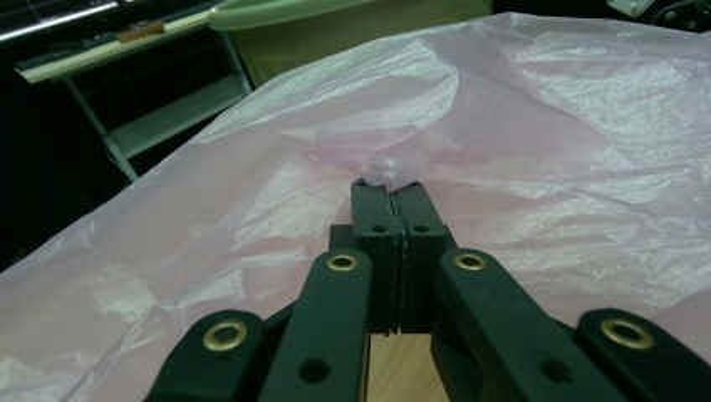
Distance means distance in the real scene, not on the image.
I'm wondering how far the spot at column 67, row 22 is from the spot at column 160, row 149. Answer: 2.5 ft
What is the depth value of the spot at column 67, row 22? Answer: 4.8 ft
The spot at column 160, row 149 is less than 3.6 ft from camera, true? Write 1 for yes and 0 for no. Answer: 0
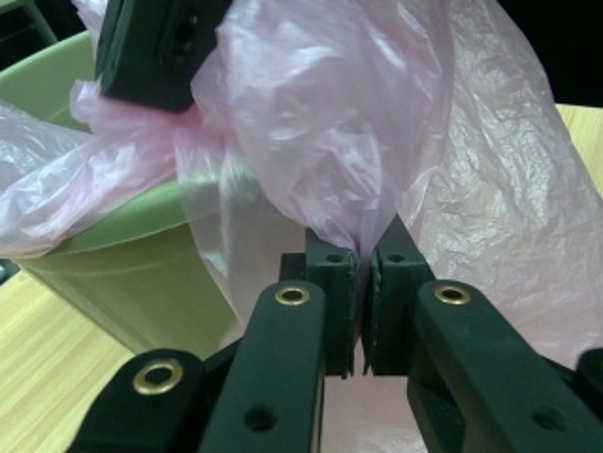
I'm wondering how far the spot at column 151, row 406 is from the spot at column 0, row 76. Answer: 0.8 ft
What is the depth value of the spot at column 17, row 74? Answer: 0.8 ft
The spot at column 260, row 150 is less than 0.4 ft from camera, true? Write 1 for yes and 0 for no. Answer: 1
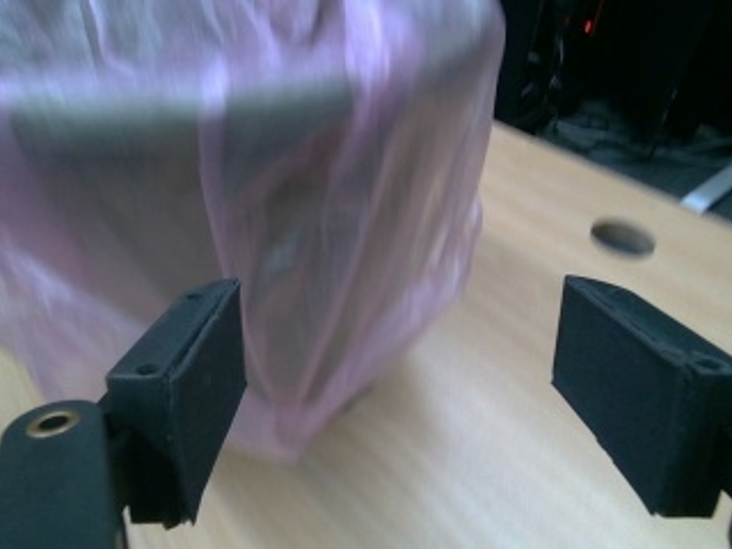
I'm wondering how far the spot at column 671, row 131 is from the spot at column 515, row 376. Answer: 6.2 ft
What is the depth value of the spot at column 152, row 424? Answer: 0.2 ft
The spot at column 687, row 486 is less than 0.1 ft from camera, true? Write 1 for yes and 0 for no. Answer: 0
